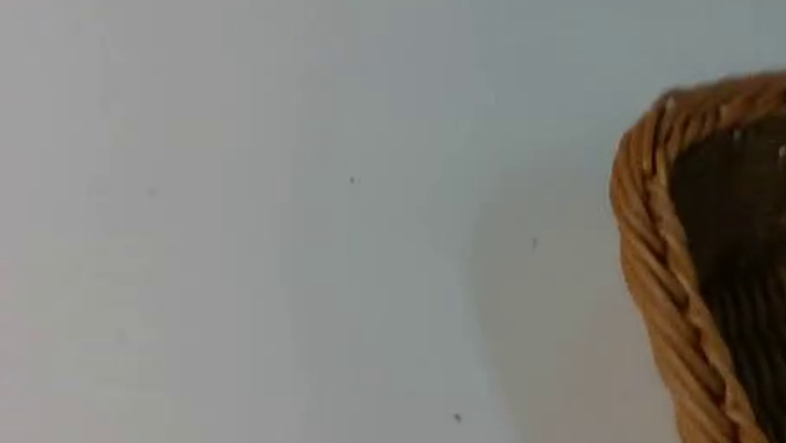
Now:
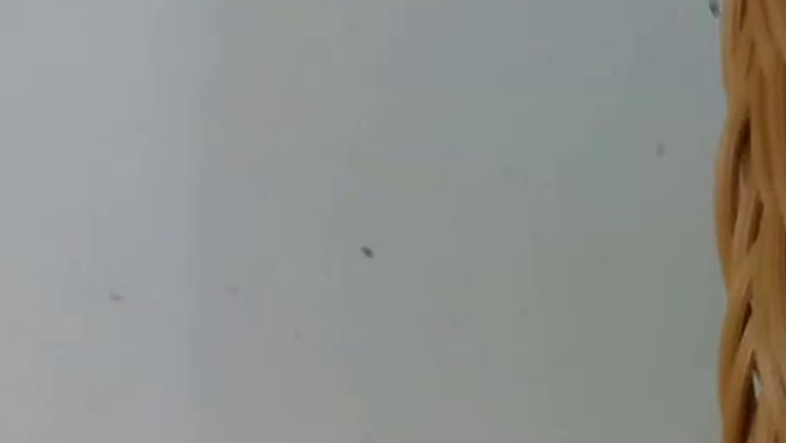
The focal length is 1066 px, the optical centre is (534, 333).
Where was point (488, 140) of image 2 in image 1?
[538, 318]
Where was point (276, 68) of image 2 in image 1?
[392, 298]
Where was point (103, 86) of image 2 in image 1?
[287, 328]
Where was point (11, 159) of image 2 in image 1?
[237, 382]
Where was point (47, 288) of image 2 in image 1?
out of view
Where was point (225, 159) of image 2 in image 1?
[367, 360]
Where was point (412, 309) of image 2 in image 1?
[503, 439]
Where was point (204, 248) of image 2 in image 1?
[361, 419]
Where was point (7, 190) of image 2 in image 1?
[237, 402]
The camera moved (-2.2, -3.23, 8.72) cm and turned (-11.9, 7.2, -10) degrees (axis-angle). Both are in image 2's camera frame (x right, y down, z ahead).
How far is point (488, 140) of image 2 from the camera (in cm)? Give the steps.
In image 1: (538, 318)
Lens distortion: small
Corrected for the turn = (538, 318) rotated by (11.9, -7.2, 10) degrees = (424, 82)
Disparity in x = 424 - 488 = -64 px
Pixels from centre = 424 - 534 = -110 px
Depth = (focal length * move right - pixels from centre * move ahead) / disparity = (1066 * (-2.2) - (-110) * 8.72) / (-64) = (-2345.2 - (-959.2)) / (-64) = -1386 / (-64) = 21.7 cm
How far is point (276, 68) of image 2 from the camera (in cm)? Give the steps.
In image 1: (392, 298)
Lens distortion: small
Corrected for the turn = (392, 298) rotated by (11.9, -7.2, 10) degrees = (275, 30)
Disparity in y = 30 - 68 = -38 px
Pixels from centre = 30 - 333 = -303 px
Depth = (focal length * move down - pixels from centre * move ahead) / disparity = (1066 * (-3.23) - (-303) * 8.72) / (-38) = (-3443.18 - (-2642.16)) / (-38) = -801.02 / (-38) = 21.1 cm
